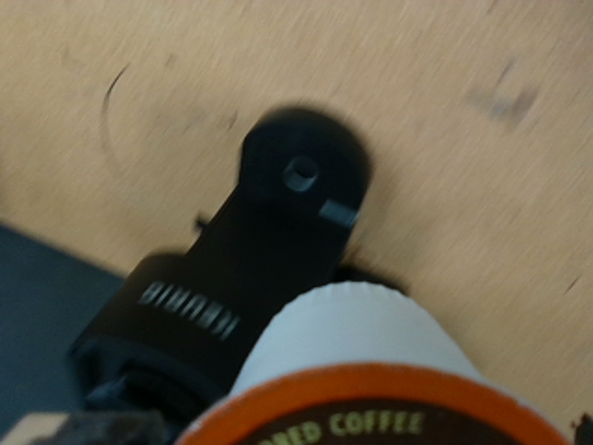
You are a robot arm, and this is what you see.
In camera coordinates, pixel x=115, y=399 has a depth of 35.5 cm.
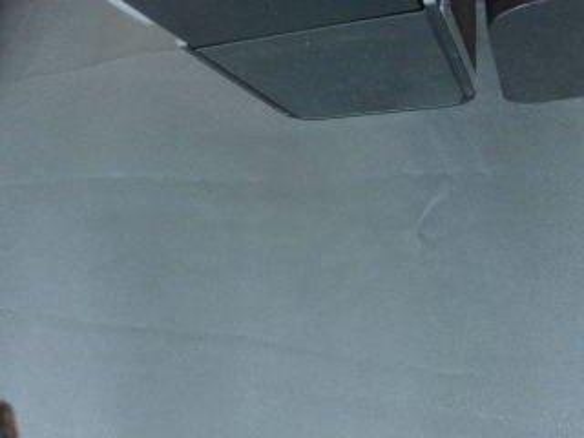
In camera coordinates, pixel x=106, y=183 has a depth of 55.8 cm.
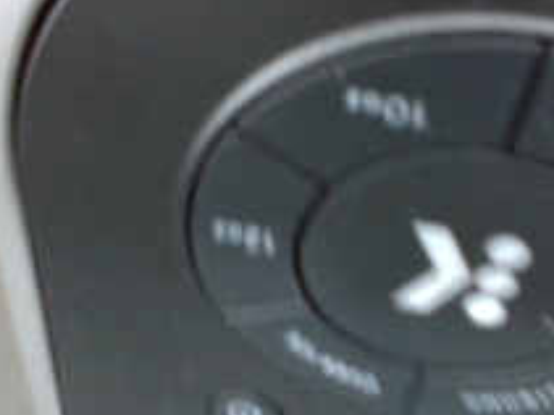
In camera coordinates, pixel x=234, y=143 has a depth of 8.7 cm.
